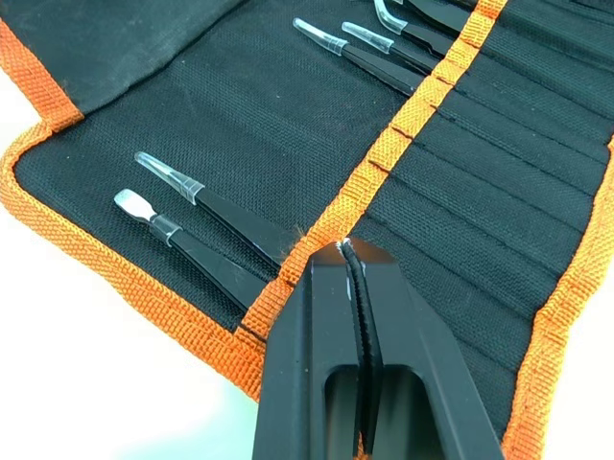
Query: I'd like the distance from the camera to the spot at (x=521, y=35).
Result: Roughly 16 cm.
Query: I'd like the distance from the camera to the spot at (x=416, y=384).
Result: Roughly 6 cm.
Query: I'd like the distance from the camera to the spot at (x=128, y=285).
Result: Roughly 11 cm.
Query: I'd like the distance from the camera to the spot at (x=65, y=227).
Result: Roughly 11 cm.
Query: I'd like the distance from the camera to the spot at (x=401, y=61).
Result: Roughly 16 cm.
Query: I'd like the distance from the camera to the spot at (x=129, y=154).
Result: Roughly 13 cm.
